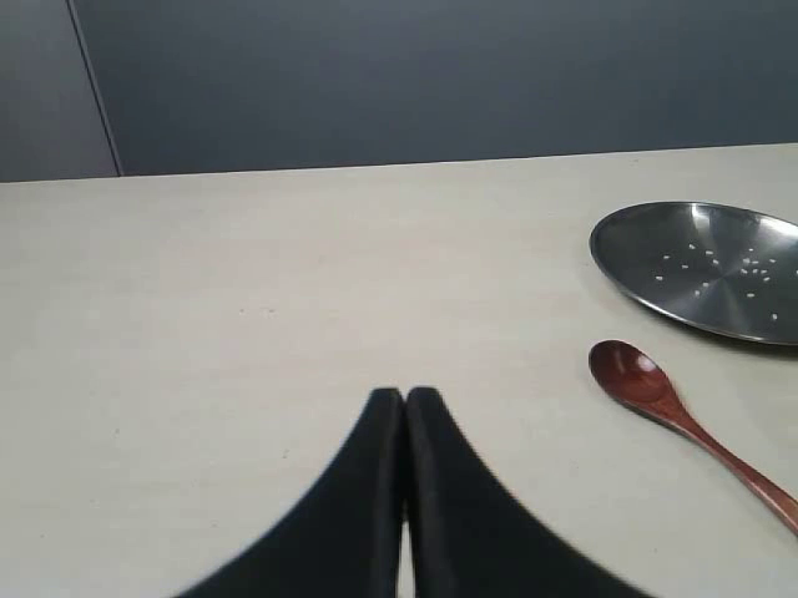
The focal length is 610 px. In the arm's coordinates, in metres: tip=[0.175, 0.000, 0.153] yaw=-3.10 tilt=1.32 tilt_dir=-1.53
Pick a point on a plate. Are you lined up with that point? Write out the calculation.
Plate: pixel (648, 243)
Where the gripper would land if it went straight down: below the picture
Error right in the picture ≈ 0.210 m
Error up in the picture ≈ 0.356 m
Picture right, in the arm's axes = (cos(yaw), sin(yaw)) = (cos(-3.10), sin(-3.10)) = (-0.999, -0.042)
Picture up, in the arm's axes = (-sin(yaw), cos(yaw)) = (0.042, -0.999)
Move = error right * picture right + error up * picture up = 0.210 * (-0.999, -0.042) + 0.356 * (0.042, -0.999) = (-0.195, -0.364) m
Target = tip + move = (0.175, 0.000) + (-0.195, -0.364) = (-0.020, -0.364) m
Length of the move = sqrt((-0.195)^2 + (-0.364)^2) = 0.413 m
Lined up (within 0.02 m)? 0.413 >= 0.02, so no
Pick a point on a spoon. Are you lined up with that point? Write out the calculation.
Spoon: pixel (673, 409)
Where the gripper would land if it went straight down: below the picture
Error right in the picture ≈ 0.157 m
Error up in the picture ≈ 0.164 m
Picture right, in the arm's axes = (cos(yaw), sin(yaw)) = (cos(-3.10), sin(-3.10)) = (-0.999, -0.042)
Picture up, in the arm's axes = (-sin(yaw), cos(yaw)) = (0.042, -0.999)
Move = error right * picture right + error up * picture up = 0.157 * (-0.999, -0.042) + 0.164 * (0.042, -0.999) = (-0.150, -0.170) m
Target = tip + move = (0.175, 0.000) + (-0.150, -0.170) = (0.025, -0.170) m
Length of the move = sqrt((-0.150)^2 + (-0.170)^2) = 0.227 m
Lined up (within 0.02 m)? 0.227 >= 0.02, so no
